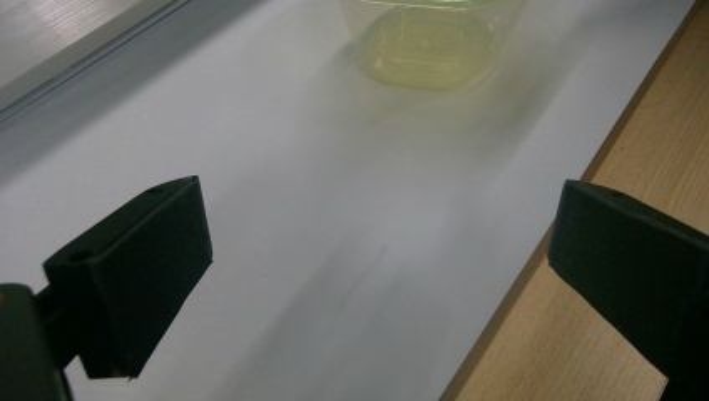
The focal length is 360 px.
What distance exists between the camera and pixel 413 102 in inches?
7.01

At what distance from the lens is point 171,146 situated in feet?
0.577

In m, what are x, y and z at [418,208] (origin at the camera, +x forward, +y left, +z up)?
(0.149, -0.026, -0.003)

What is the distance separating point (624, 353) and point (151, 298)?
0.153 m

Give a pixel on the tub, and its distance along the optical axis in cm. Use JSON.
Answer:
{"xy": [425, 45], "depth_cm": 19.8}

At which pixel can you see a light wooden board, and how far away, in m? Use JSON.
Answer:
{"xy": [634, 151], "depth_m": 0.170}

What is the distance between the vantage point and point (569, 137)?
0.528ft

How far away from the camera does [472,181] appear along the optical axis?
0.154m

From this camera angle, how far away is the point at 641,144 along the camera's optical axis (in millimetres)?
172

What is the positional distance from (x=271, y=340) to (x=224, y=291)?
0.027m

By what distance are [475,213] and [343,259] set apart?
0.185ft

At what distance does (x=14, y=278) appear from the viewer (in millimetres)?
147

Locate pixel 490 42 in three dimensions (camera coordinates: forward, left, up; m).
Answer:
(0.195, -0.073, 0.085)

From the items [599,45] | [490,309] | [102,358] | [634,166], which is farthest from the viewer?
[599,45]

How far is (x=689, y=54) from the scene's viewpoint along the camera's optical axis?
7.72 inches

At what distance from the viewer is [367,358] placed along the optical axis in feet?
0.401

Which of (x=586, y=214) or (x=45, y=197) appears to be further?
(x=45, y=197)

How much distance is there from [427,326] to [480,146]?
84 mm

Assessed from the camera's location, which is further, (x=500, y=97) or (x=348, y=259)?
(x=500, y=97)
